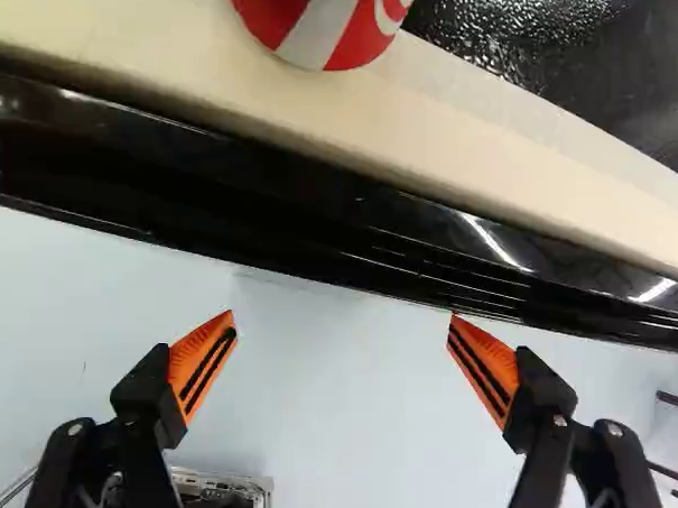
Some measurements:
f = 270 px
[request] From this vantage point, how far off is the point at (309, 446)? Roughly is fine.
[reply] 32 inches.
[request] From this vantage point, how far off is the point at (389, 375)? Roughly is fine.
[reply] 36 inches.
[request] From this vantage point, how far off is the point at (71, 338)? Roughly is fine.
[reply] 28 inches.
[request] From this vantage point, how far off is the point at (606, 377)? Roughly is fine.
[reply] 45 inches.
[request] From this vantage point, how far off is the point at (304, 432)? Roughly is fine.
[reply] 32 inches.
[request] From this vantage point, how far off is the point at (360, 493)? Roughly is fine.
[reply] 33 inches.
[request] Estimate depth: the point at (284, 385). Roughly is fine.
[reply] 32 inches.
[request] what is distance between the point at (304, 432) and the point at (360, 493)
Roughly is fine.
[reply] 11 inches.
